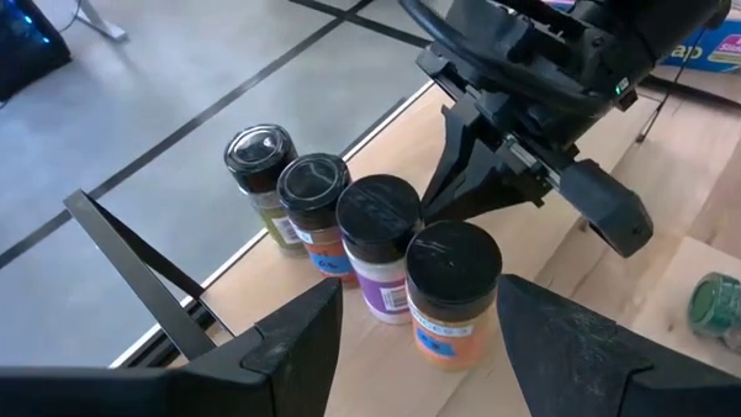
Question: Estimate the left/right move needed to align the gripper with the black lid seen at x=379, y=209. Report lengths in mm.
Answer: Approximately 11 mm to the left.

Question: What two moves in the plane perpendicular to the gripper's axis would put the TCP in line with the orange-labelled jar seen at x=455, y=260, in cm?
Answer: The gripper should go 2.4 cm to the right and 2.2 cm down.

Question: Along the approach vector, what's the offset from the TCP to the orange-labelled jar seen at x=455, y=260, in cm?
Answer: Looks like 6.9 cm.

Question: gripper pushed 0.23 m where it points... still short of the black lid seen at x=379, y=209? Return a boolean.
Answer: false

